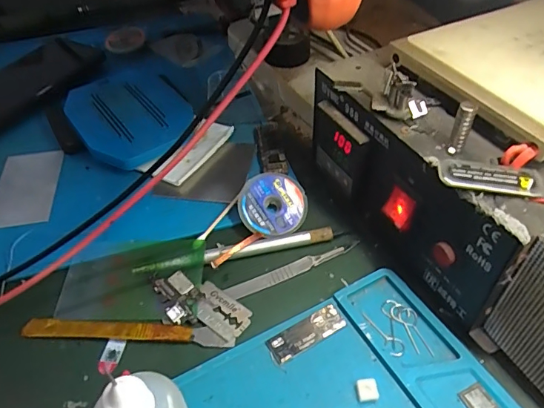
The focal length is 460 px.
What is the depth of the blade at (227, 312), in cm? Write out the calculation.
Opposite edges: (206, 281), (246, 329)
Real size parallel to the image plane ≈ 3.6 cm
Size in pixels = sqrt((246 - 206)^2 + (329 - 281)^2) = 62 px
Distance = focal length * real size / size in pixels = 460 * 3.6 / 62 = 26.7 cm
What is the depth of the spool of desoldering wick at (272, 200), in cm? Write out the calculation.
Opposite edges: (237, 204), (307, 204)
Real size parallel to the image plane ≈ 4.7 cm
Size in pixels = 307 - 237 = 70 px
Distance = focal length * real size / size in pixels = 460 * 4.7 / 70 = 30.9 cm
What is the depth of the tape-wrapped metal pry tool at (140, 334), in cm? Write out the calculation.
Opposite edges: (23, 326), (233, 337)
Real size parallel to the image plane ≈ 11.8 cm
Size in pixels = sqrt((233 - 23)^2 + (337 - 326)^2) = 210 px
Distance = focal length * real size / size in pixels = 460 * 11.8 / 210 = 25.8 cm
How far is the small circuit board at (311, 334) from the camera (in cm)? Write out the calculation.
Opposite edges: (270, 354), (339, 313)
Real size parallel to the image plane ≈ 4.4 cm
Size in pixels = sqrt((339 - 270)^2 + (354 - 313)^2) = 80 px
Distance = focal length * real size / size in pixels = 460 * 4.4 / 80 = 25.3 cm
